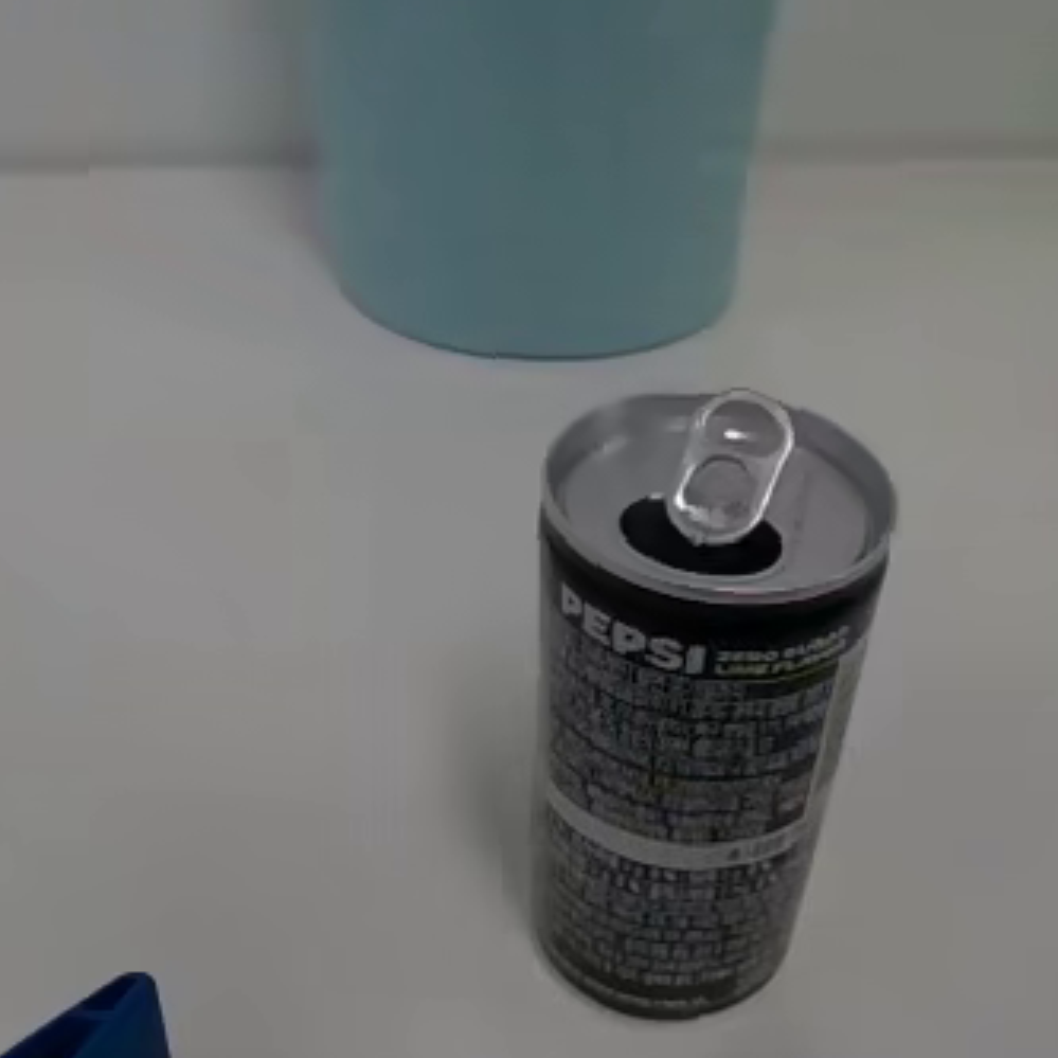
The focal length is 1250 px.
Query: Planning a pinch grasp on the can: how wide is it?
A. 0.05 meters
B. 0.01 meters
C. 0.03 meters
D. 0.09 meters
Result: A
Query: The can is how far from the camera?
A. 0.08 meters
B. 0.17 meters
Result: B
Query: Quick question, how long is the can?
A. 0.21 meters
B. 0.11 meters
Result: B
